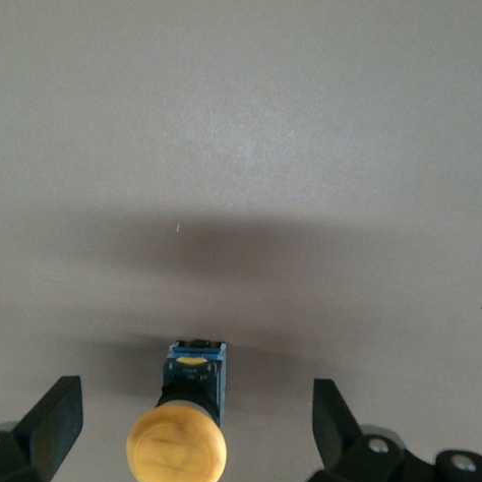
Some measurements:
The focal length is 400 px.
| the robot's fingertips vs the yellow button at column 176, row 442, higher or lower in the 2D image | higher |
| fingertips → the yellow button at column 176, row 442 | 2.4 cm |
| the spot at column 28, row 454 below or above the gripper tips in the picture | below |
